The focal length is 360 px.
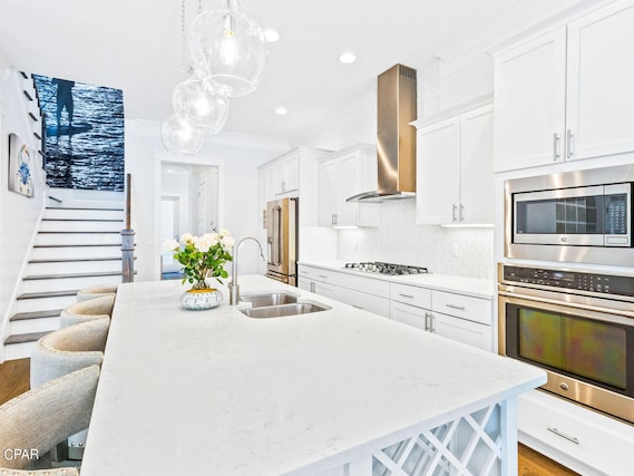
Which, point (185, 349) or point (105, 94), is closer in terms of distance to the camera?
point (185, 349)

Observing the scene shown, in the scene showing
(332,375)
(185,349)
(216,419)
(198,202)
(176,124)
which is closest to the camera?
(216,419)

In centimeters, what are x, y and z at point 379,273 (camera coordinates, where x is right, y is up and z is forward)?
(58, -33, 330)

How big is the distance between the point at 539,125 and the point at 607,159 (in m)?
0.41

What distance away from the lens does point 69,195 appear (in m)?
6.66

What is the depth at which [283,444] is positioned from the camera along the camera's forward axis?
0.69 metres

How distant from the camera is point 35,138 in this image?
15.9ft

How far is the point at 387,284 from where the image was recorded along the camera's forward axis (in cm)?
310

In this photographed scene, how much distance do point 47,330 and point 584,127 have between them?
4.90 m

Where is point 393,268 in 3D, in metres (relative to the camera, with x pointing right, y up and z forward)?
(0.76, -0.30, 3.52)

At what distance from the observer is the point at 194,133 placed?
2831 millimetres

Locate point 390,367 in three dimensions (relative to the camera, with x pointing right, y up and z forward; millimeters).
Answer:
(226, -397, 1093)

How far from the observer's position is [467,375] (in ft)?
3.42

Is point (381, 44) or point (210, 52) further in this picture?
point (381, 44)

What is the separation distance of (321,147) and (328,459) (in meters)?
4.94

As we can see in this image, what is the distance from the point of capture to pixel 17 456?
835 millimetres

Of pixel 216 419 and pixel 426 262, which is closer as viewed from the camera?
pixel 216 419

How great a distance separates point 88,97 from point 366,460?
25.8 feet

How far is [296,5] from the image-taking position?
98.4 inches

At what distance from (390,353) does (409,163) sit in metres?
2.52

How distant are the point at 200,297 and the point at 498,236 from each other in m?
1.84

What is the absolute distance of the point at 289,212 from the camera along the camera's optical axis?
4.81 m

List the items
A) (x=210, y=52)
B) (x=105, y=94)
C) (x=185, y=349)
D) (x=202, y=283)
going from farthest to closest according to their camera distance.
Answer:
(x=105, y=94), (x=202, y=283), (x=210, y=52), (x=185, y=349)
